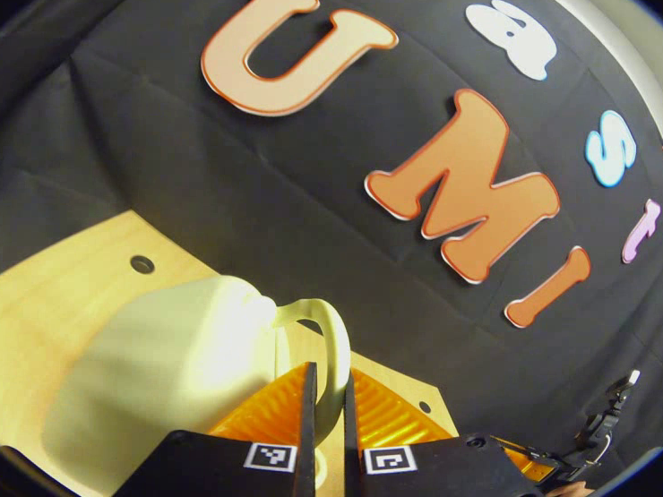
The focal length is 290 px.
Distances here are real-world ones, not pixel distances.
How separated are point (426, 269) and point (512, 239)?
0.712ft

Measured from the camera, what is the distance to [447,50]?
0.37 m

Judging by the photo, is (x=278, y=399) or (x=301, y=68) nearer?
(x=278, y=399)

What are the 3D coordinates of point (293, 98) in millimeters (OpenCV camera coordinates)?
(-69, -308, 452)

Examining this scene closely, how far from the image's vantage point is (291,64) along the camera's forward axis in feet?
1.37

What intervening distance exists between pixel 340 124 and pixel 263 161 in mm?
169

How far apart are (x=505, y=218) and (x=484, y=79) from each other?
1.081ft

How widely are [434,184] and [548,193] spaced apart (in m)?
0.28

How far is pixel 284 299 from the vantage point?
27.04 inches

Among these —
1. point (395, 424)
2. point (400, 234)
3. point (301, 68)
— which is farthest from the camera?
point (400, 234)

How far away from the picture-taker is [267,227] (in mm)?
599

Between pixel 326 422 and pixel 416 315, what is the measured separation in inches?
23.46

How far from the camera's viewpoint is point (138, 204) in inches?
23.61

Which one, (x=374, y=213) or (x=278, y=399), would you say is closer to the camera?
(x=278, y=399)

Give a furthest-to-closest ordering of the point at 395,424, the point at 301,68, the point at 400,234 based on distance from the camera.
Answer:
1. the point at 400,234
2. the point at 301,68
3. the point at 395,424

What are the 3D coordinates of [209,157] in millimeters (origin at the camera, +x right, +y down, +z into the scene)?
(-253, -214, 527)

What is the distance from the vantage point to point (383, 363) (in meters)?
0.76

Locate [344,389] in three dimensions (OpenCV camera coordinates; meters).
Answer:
(0.006, 0.080, 0.127)

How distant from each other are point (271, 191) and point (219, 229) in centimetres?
16.3

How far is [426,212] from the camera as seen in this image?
53.8 cm

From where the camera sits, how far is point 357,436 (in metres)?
0.08

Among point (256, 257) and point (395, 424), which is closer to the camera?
point (395, 424)

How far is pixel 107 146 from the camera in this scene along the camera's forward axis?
51.0 centimetres
